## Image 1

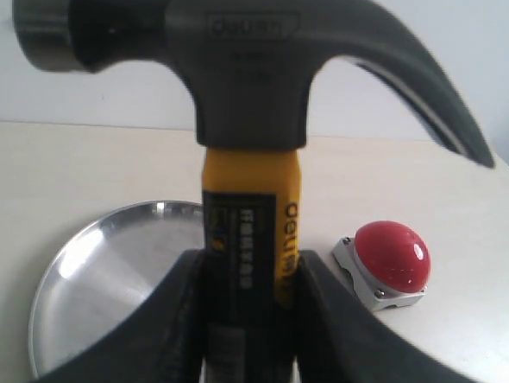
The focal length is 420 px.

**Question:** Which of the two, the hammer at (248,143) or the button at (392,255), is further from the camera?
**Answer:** the button

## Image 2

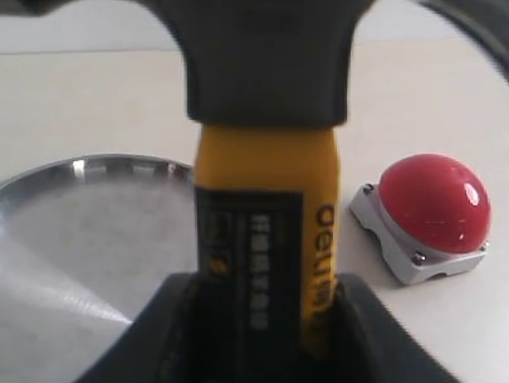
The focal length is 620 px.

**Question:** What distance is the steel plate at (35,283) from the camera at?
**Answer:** 39.5 centimetres

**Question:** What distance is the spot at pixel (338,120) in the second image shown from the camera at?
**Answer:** 9.0 centimetres

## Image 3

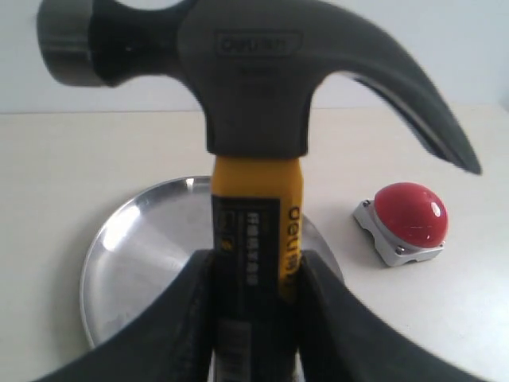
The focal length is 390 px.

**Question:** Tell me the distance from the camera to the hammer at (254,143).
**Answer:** 8.8 centimetres

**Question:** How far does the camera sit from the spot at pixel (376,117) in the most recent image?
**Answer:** 71.1 centimetres

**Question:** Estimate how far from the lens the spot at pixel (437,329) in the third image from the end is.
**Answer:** 50.9 centimetres

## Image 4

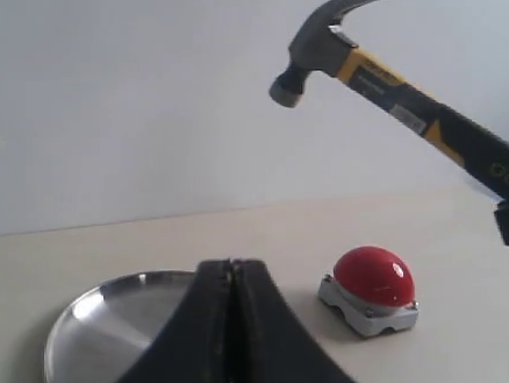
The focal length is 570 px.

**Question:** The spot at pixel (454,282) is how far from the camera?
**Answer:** 78.8 centimetres

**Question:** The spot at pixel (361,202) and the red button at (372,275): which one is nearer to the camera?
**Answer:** the red button at (372,275)

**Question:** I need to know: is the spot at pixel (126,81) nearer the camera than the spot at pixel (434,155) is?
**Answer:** yes

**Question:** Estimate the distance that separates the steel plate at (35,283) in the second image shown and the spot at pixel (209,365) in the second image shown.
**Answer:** 32.2 centimetres

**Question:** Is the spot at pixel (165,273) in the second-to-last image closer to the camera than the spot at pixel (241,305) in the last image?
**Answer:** no

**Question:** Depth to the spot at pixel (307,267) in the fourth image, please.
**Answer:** 75.2 centimetres

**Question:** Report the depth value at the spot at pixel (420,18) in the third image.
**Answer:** 58.5 centimetres

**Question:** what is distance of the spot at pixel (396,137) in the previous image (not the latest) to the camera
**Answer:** 68.0 centimetres

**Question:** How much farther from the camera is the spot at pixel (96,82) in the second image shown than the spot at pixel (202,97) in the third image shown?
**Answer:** 45.1 centimetres

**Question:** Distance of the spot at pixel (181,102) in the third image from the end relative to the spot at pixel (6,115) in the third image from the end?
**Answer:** 14.7 centimetres

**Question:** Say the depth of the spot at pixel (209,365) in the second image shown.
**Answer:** 10.2 centimetres

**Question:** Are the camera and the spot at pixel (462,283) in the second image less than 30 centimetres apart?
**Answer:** no

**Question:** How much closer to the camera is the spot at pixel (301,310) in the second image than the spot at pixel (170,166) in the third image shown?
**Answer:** 39.0 centimetres

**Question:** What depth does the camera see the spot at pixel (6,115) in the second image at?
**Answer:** 48.1 centimetres

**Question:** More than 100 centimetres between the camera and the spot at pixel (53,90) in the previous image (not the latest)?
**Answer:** no

